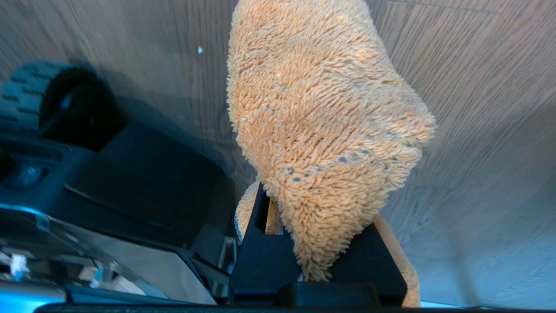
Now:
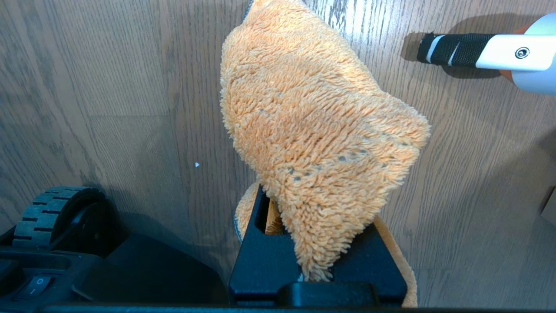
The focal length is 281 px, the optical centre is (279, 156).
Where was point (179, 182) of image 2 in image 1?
[180, 69]
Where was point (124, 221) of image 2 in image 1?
[122, 105]
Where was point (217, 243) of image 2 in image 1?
[222, 138]
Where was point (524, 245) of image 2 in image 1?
[544, 179]
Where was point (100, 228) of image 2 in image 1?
[95, 113]
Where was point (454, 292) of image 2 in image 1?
[451, 210]
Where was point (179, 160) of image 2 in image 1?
[179, 42]
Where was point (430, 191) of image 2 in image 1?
[468, 113]
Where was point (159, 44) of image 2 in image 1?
out of view
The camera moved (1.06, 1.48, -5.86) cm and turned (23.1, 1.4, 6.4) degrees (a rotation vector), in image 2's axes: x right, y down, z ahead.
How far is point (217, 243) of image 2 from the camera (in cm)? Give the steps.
Match in image 1: (222, 138)
Lens distortion: small
Corrected for the turn = (222, 138) rotated by (-23.1, -1.4, -6.4) degrees = (216, 263)
Parallax in y = 263 - 243 = 20 px
Pixels from centre = 263 - 156 = 107 px
Depth = (focal length * move down - pixels from centre * move ahead) / parallax = (281 * 1.48 - 107 * (-5.86)) / 20 = (415.88 - (-627.02)) / 20 = 1042.9 / 20 = 52.1 cm
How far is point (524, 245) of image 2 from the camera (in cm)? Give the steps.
Match in image 1: (544, 179)
Lens distortion: small
Corrected for the turn = (544, 179) rotated by (-23.1, -1.4, -6.4) degrees = (564, 268)
Parallax in x = 564 - 524 = 40 px
Pixels from centre = 564 - 279 = 285 px
Depth = (focal length * move right - pixels from centre * move ahead) / parallax = (281 * 1.06 - 285 * (-5.86)) / 40 = (297.86 - (-1670.1)) / 40 = 1967.96 / 40 = 49.2 cm
